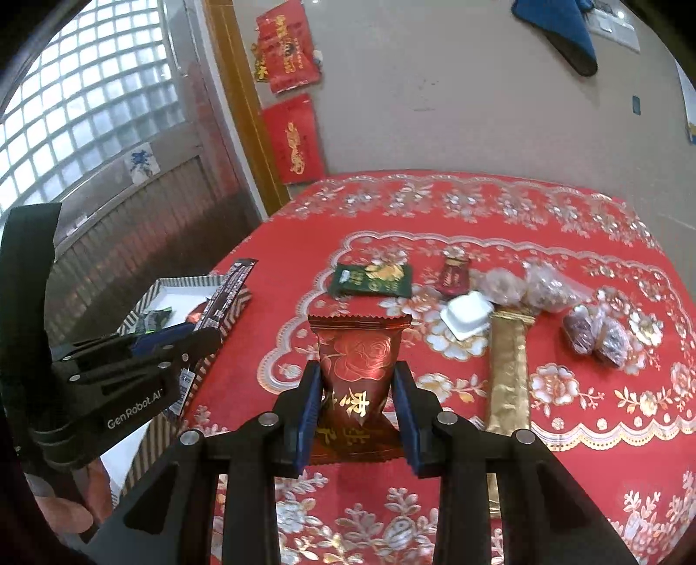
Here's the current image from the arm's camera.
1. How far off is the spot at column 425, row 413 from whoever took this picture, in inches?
3.2 inches.
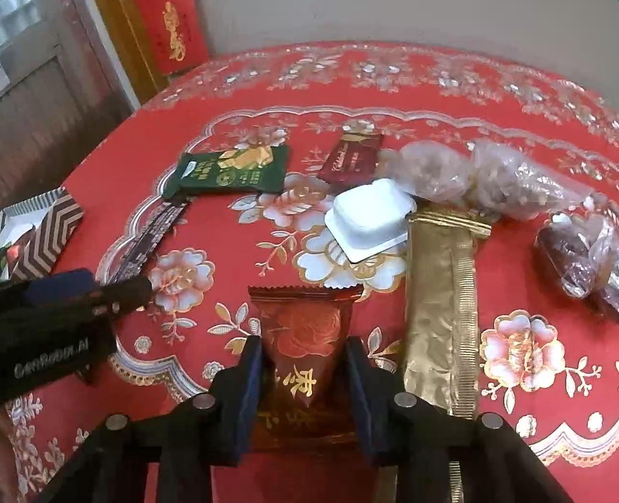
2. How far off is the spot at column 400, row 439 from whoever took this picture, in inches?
2.6 inches.
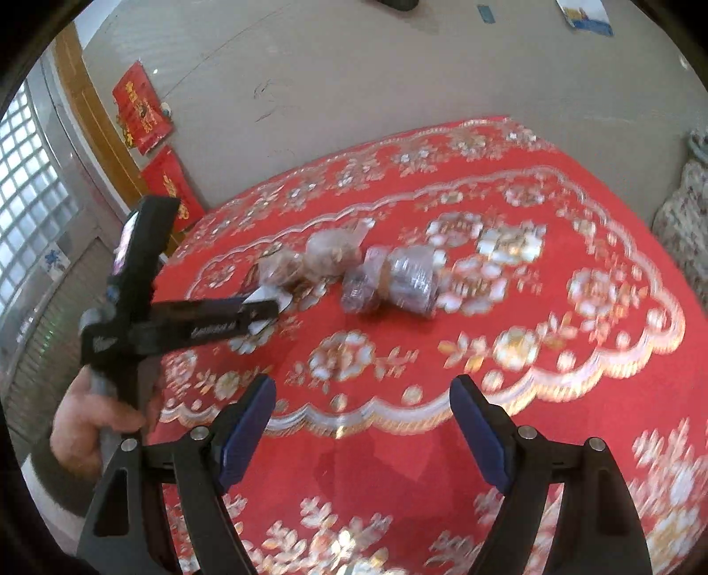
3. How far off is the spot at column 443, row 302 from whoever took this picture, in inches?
7.9 inches.
